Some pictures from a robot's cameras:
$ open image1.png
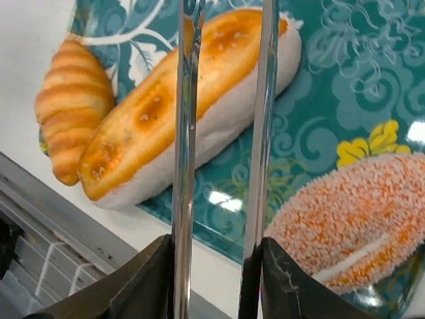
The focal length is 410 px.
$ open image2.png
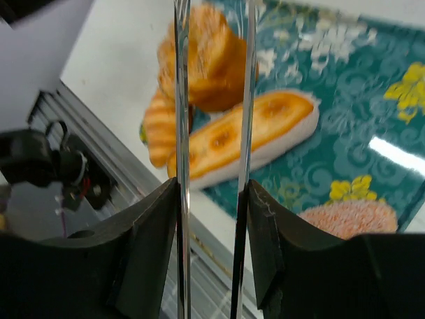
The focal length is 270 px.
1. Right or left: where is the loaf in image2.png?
Right
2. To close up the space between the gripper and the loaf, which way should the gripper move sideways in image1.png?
Left
